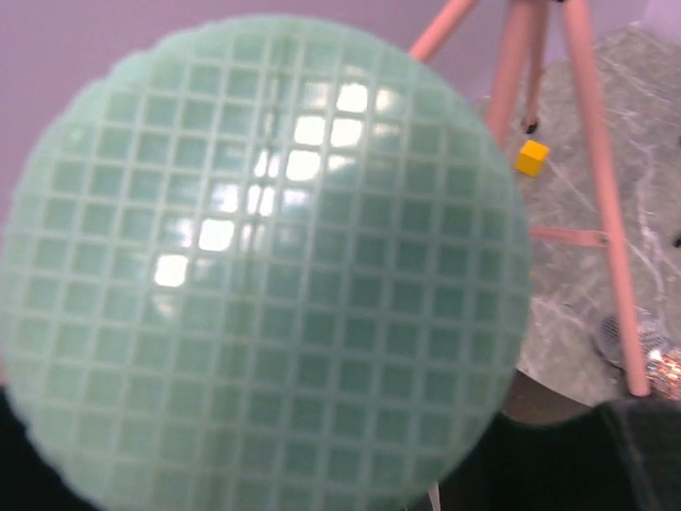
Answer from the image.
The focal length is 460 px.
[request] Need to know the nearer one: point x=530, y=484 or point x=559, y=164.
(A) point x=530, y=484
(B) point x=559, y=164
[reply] (A) point x=530, y=484
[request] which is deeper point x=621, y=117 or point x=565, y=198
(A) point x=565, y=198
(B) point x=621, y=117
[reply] (B) point x=621, y=117
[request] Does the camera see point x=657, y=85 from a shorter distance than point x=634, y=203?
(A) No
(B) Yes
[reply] (A) No
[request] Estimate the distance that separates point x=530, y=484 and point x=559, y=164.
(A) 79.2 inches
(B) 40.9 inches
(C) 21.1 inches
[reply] (C) 21.1 inches
